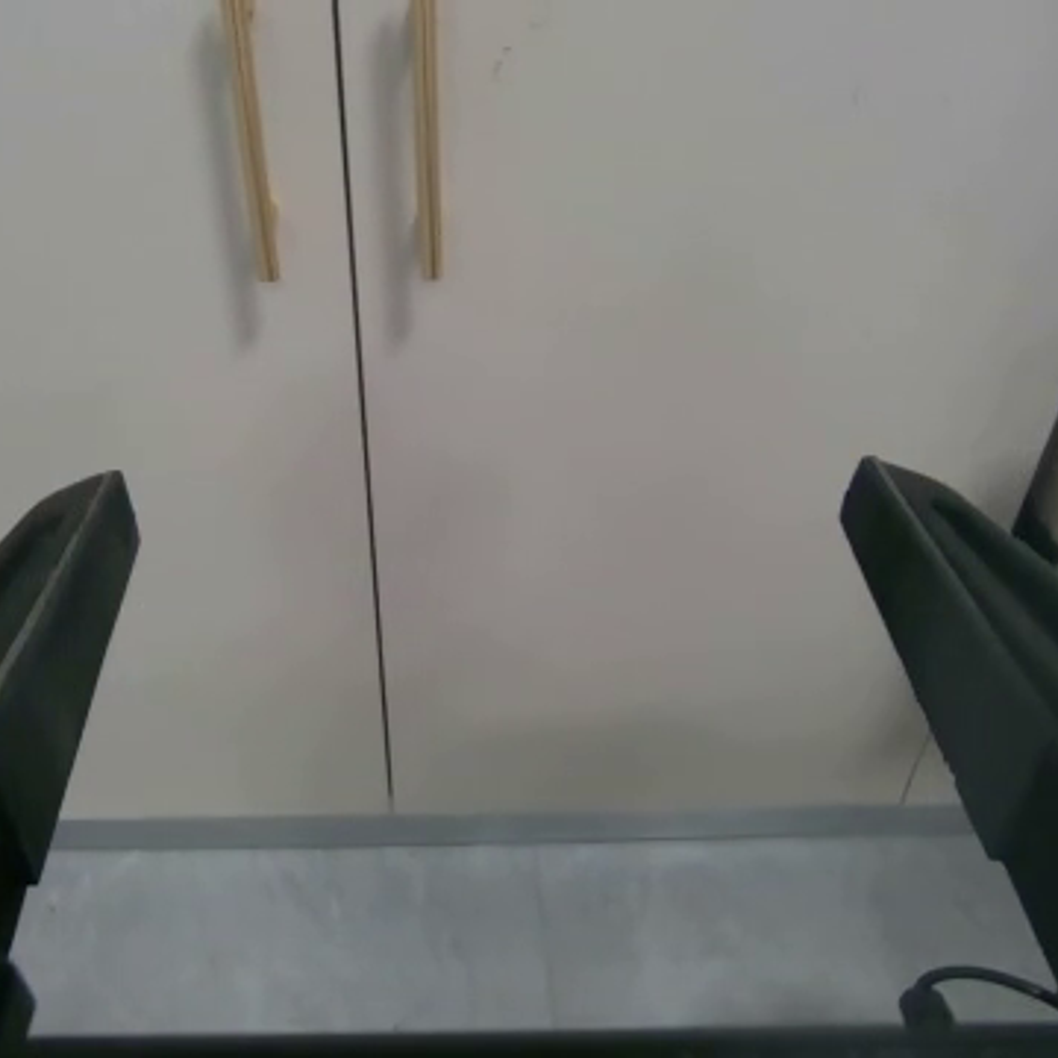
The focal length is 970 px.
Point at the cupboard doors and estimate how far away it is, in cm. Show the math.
Location: (665, 442)
Opposite edges: (368, 405), (1056, 405)
Span in the image = 1056 − 368 = 688 px
True span ≈ 39.1 cm
Depth = focal length × true span ÷ span in the image = 970 × 39.1 ÷ 688 = 55.1 cm
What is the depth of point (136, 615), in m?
0.615
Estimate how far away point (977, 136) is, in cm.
45.3
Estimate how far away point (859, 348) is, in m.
0.518
